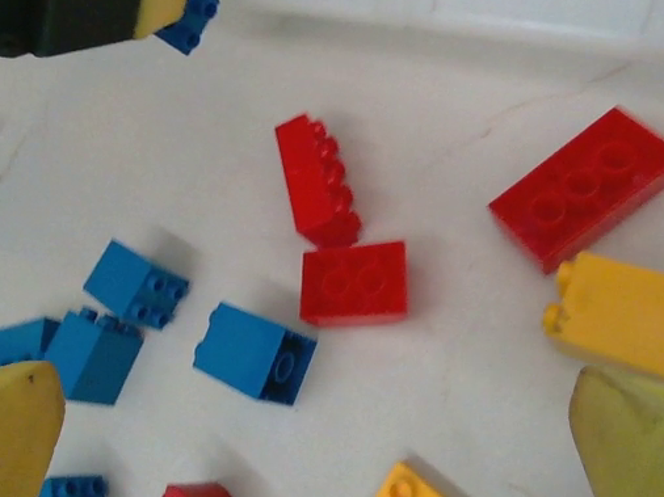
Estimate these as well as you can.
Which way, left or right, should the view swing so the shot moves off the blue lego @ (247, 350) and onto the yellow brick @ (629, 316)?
Right

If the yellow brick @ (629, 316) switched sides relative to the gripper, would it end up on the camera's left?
Yes

